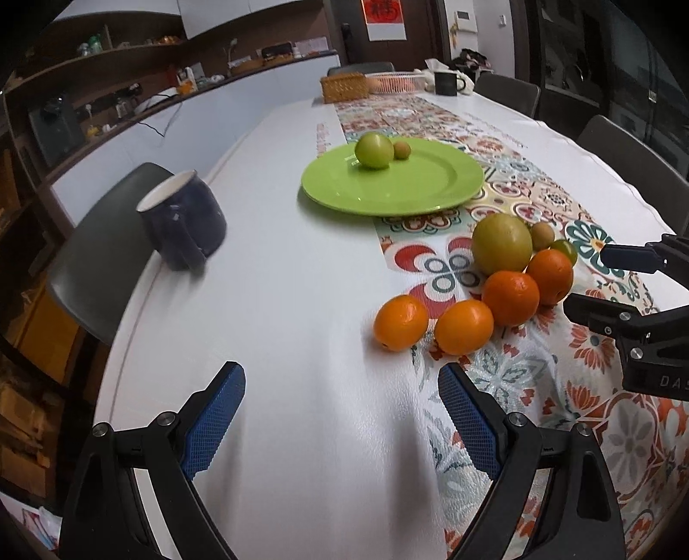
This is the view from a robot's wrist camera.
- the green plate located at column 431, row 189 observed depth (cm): 26.6
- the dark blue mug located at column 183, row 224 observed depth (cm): 20.6
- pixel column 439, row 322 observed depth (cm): 14.6
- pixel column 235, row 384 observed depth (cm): 10.4
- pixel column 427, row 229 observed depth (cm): 23.3
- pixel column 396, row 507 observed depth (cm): 10.3
